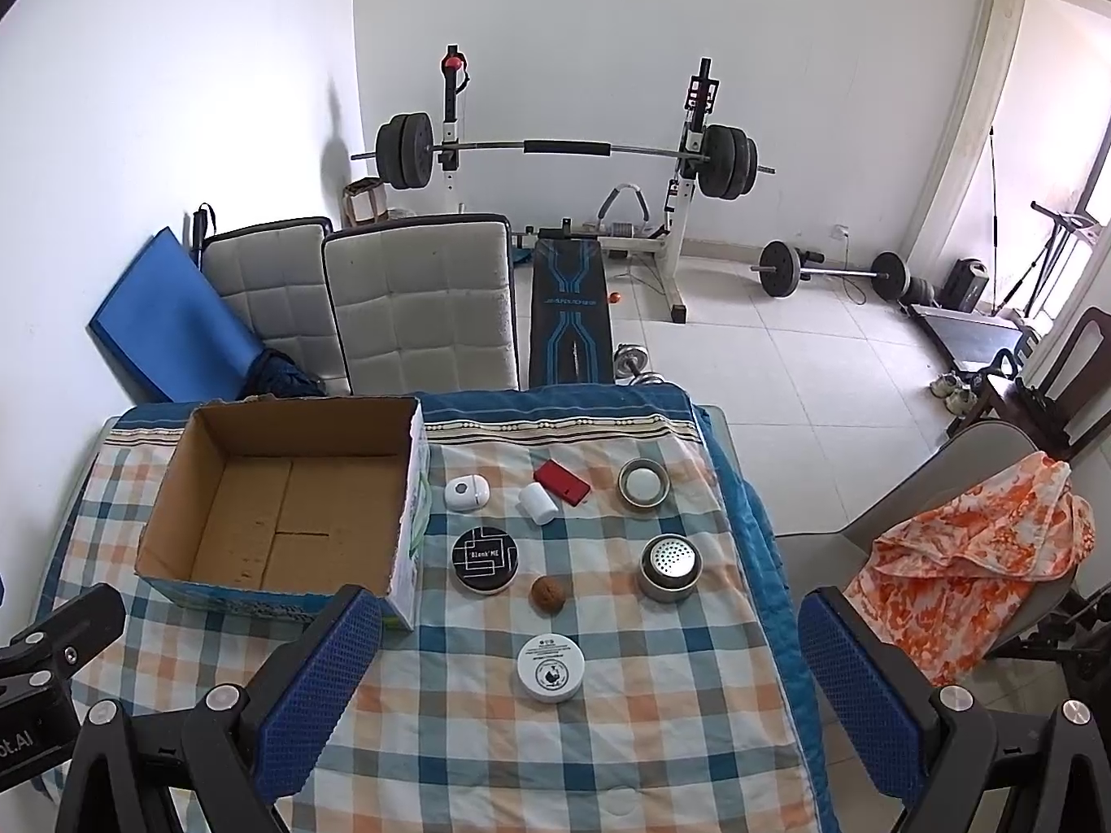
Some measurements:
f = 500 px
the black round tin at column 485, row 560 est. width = 7.4 cm
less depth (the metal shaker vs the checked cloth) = the checked cloth
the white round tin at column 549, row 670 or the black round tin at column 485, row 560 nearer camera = the white round tin
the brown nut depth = 51.9 cm
